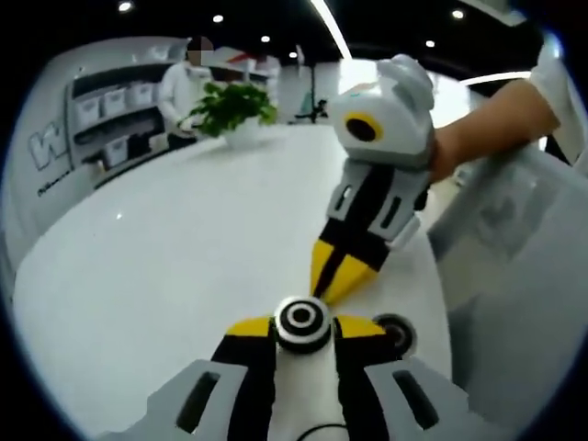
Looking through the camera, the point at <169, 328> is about 12.6 centimetres away.
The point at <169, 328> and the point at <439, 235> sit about 33.8 centimetres from each other.
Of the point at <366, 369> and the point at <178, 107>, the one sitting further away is the point at <178, 107>.
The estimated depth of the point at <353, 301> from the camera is 15.7 centimetres.
